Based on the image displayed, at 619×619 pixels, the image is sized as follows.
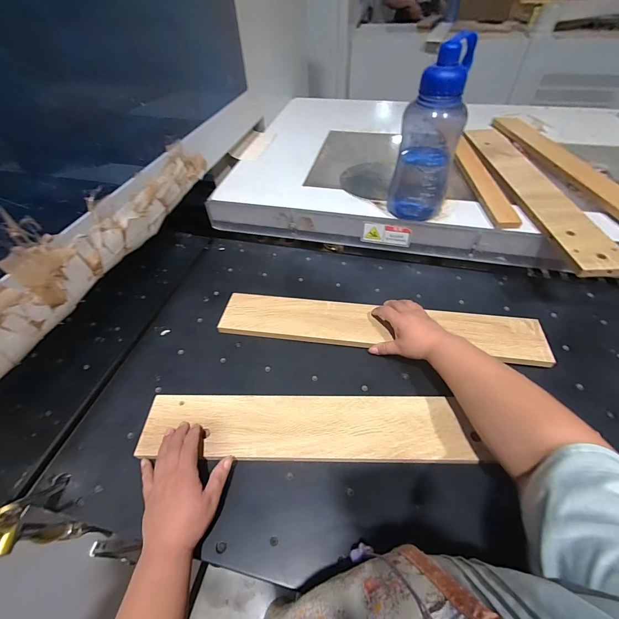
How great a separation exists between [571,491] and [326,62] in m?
2.120

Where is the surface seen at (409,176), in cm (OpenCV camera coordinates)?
(18.1, -24.0, 55.8)

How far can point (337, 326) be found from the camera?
1.816 ft

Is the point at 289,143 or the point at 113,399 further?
the point at 289,143

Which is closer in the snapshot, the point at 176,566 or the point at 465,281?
the point at 176,566

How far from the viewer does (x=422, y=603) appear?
21.6 cm

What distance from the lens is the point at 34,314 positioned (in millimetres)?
366

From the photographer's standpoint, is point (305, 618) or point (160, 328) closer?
point (305, 618)

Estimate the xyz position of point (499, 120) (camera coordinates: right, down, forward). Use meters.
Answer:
(0.528, -0.524, 0.860)

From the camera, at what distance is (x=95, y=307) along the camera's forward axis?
0.631 meters

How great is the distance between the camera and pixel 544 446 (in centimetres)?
31.0

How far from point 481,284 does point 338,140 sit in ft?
1.807

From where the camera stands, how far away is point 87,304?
2.087 ft

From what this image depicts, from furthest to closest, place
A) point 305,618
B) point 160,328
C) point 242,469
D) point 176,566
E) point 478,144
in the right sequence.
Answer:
point 478,144 > point 160,328 > point 242,469 > point 176,566 > point 305,618

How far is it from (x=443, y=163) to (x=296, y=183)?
32.5 centimetres

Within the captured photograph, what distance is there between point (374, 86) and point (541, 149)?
5.463 feet

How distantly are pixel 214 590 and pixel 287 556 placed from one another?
953 millimetres

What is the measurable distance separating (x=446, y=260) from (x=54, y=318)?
70.4cm

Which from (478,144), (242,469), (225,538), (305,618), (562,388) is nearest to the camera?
(305,618)

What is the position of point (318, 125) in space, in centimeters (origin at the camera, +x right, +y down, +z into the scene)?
(2.7, -59.1, 99.3)

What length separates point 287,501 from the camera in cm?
39.4

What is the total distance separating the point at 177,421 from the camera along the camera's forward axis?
17.86 inches

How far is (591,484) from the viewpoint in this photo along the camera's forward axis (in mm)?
242
